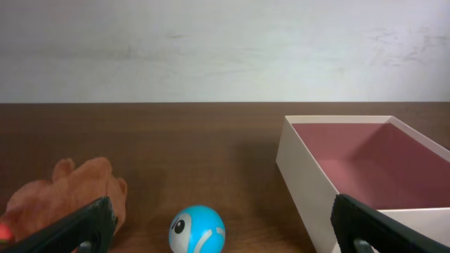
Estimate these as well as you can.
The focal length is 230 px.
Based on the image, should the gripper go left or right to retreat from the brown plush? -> right
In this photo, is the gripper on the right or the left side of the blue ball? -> right
